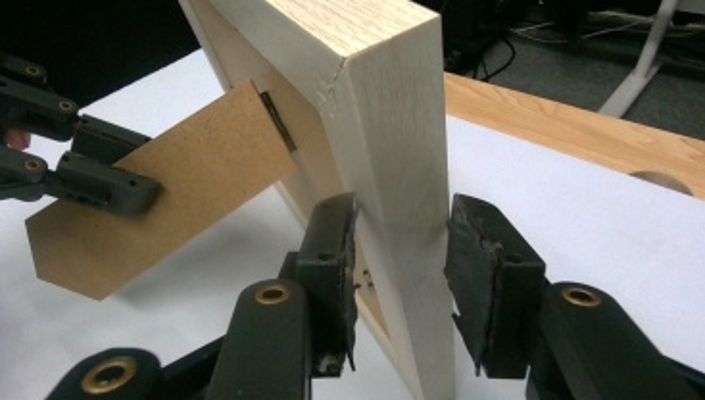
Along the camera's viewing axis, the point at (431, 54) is 3.1 inches out.
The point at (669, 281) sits 9.6 inches from the camera.
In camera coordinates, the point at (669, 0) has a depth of 50.0 inches.
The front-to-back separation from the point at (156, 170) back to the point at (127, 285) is 3.3 inches.
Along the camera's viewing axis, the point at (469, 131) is 14.7 inches out.
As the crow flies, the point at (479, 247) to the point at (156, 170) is 7.2 inches.
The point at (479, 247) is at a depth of 3.2 inches.
